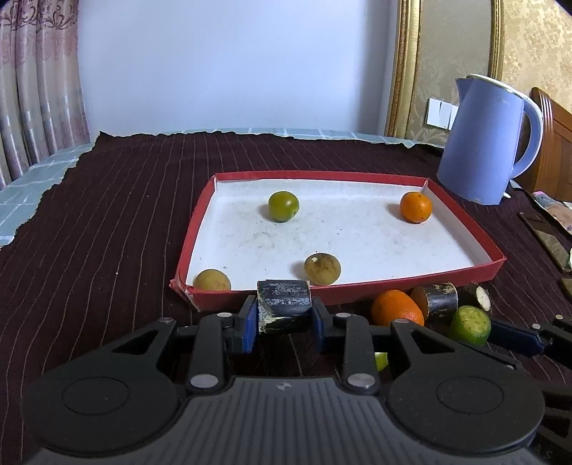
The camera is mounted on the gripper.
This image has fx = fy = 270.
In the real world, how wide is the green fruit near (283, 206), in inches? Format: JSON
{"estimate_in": 1.4}
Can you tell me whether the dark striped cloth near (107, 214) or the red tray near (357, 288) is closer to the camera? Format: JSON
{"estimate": "red tray"}
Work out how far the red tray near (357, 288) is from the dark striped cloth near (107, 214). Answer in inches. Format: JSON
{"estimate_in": 12.7}
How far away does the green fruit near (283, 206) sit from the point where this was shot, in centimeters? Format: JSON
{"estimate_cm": 29.2}
